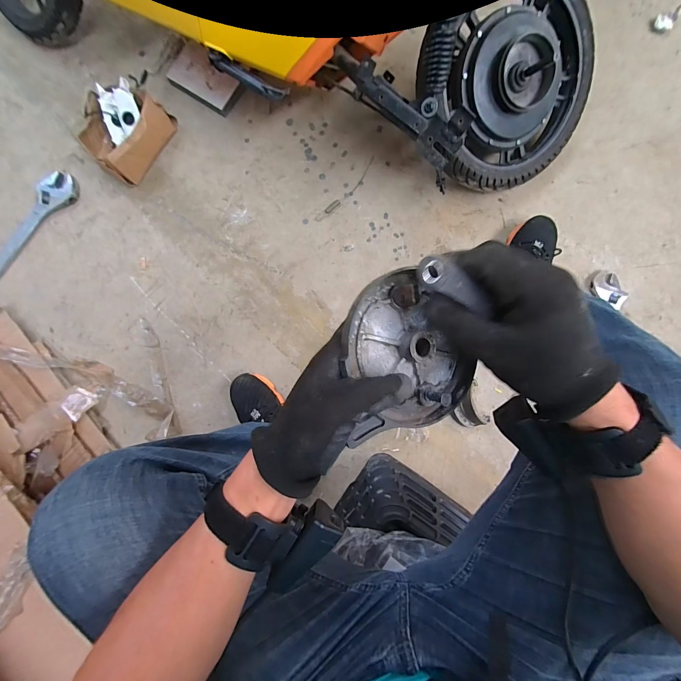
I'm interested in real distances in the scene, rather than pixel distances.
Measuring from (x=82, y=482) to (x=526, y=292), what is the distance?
1.211ft

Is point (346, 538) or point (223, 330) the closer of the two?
point (346, 538)

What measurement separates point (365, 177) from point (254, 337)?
1.549 ft

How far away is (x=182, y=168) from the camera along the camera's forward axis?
780 mm

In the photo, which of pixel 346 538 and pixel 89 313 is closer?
pixel 346 538

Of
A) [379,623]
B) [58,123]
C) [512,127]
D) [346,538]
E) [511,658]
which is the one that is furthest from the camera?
[58,123]

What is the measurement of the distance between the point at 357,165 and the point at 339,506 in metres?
0.80

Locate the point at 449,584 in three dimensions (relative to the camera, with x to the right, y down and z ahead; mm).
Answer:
(128, 286, 359)

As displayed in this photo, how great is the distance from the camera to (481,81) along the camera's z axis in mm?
587

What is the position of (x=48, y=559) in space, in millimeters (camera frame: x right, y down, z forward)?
(-216, 161, 227)

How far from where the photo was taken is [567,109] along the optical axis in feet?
2.17

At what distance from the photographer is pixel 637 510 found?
21.0 cm

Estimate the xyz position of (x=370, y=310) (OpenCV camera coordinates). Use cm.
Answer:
(2.4, -2.4, 24.2)

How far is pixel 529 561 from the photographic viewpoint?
1.014 feet

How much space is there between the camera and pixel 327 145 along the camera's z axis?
2.520 ft

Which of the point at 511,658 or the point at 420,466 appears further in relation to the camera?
the point at 420,466

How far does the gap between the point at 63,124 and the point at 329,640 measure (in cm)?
124.3

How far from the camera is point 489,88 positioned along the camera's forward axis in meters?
0.60

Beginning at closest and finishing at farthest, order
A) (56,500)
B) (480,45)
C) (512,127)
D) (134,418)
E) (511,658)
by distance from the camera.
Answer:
(56,500) → (511,658) → (480,45) → (512,127) → (134,418)

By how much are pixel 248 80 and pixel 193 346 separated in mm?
573

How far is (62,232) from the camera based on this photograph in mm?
771

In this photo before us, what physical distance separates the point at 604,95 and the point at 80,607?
4.159 feet

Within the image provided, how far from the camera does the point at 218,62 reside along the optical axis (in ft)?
2.02
